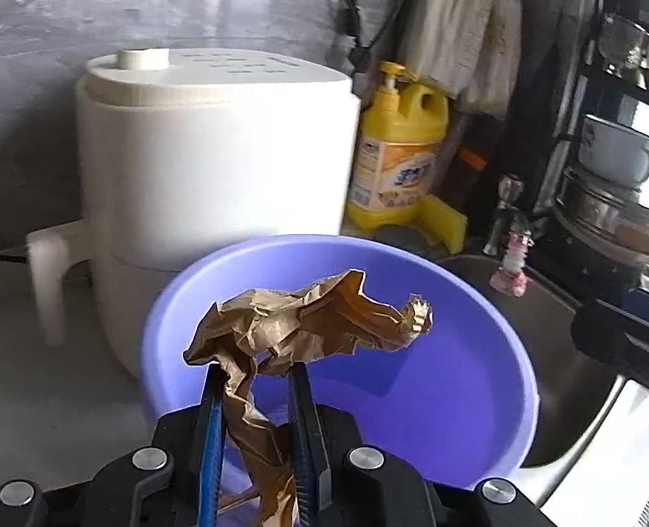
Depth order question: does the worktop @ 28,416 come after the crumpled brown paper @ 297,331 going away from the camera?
Yep.
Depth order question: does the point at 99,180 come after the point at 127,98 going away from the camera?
Yep.
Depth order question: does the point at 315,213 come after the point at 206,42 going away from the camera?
Nope.
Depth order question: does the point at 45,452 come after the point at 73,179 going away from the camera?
Nope.
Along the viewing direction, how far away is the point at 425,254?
From where the picture was taken, the point at 425,254 is about 60.4 centimeters away.
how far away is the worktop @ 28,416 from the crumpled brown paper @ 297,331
Straight-line distance, the crumpled brown paper @ 297,331 to the worktop @ 28,416: 30.5 centimeters.
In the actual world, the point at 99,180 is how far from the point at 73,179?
The real-world distance between the point at 99,180 and the point at 73,179 is approximately 18.7 centimeters.
